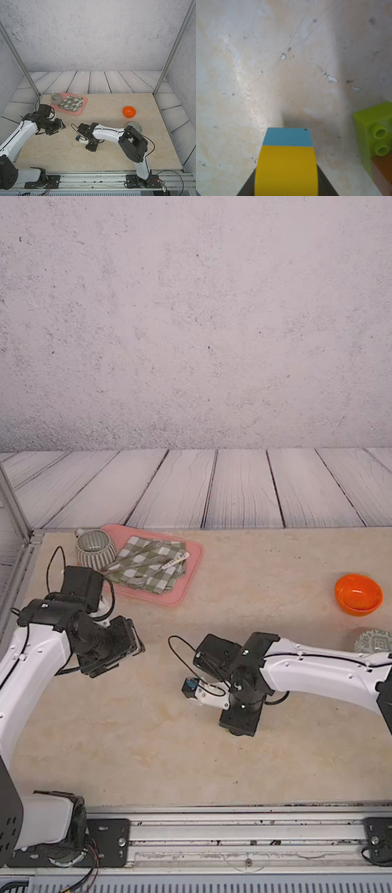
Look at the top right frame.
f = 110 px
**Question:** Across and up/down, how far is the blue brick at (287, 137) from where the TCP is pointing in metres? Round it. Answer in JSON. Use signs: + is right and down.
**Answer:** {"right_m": 0.00, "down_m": -0.03}

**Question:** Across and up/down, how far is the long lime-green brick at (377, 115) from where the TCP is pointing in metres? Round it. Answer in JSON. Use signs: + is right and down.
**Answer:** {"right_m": 0.07, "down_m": -0.04}

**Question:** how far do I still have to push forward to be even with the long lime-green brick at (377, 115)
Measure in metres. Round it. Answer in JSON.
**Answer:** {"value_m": 0.01}

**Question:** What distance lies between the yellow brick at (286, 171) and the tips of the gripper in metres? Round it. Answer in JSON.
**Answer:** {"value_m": 0.03}

